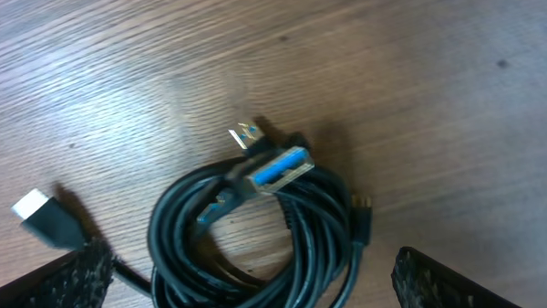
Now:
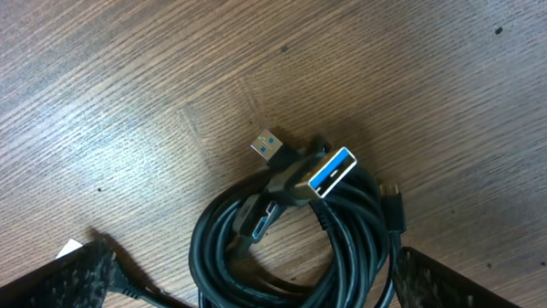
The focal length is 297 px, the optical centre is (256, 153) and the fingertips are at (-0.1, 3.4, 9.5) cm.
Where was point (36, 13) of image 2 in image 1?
out of view
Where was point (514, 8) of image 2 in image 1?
[521, 43]
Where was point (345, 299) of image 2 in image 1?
[295, 300]
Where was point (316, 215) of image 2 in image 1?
[284, 212]
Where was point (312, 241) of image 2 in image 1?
[276, 237]
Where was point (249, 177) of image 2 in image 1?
[222, 162]
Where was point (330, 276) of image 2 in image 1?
[285, 275]
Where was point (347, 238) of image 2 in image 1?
[309, 241]
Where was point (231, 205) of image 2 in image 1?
[195, 186]
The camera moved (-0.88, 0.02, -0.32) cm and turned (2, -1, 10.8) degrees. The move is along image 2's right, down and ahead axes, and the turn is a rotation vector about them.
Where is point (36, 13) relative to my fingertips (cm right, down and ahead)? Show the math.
Match in image 1: out of view, so can't triangulate
Estimated depth ≈ 15.1 cm
Right of the camera ≈ -11.4 cm
Down from the camera ≈ -7.2 cm
Offset = (right, down, depth) - fingertips = (-11.4, -7.2, 15.1) - (-0.1, 3.4, 9.5) = (-11.3, -10.6, 5.6) cm
If I closed now, would that point be between the fingertips? no
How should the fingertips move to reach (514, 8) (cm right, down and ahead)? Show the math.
Match in image 1: (521, 43)
Lens distortion: small
Corrected for the turn = (521, 43) rotated by (-2, 1, -10.8) degrees = (502, 5)
Parallax in x = 502 - 514 = -12 px
Pixels from centre = 502 - 256 = 246 px
Depth = (focal length * move right - pixels from centre * move ahead) / parallax = (297 * (-0.88) - 246 * (-0.32)) / (-12) = (-261.36 - (-78.72)) / (-12) = -182.64 / (-12) = 15.2 cm
Right of the camera ≈ 13.4 cm
Down from the camera ≈ -7.5 cm
Offset = (right, down, depth) - fingertips = (13.4, -7.5, 15.2) - (-0.1, 3.4, 9.5) = (13.5, -10.9, 5.7) cm
If I closed now, would that point be between the fingertips? no
